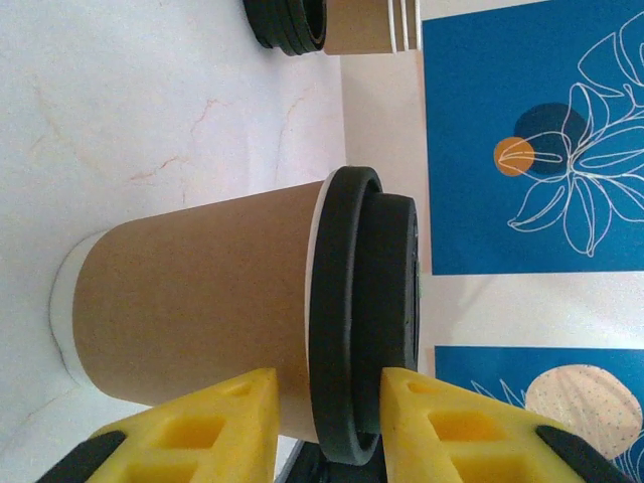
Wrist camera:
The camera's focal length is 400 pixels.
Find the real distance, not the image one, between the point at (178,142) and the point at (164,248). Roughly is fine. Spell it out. nine centimetres
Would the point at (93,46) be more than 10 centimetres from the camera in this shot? yes
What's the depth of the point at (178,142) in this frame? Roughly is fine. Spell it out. nineteen centimetres
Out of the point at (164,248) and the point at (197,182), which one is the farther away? the point at (197,182)
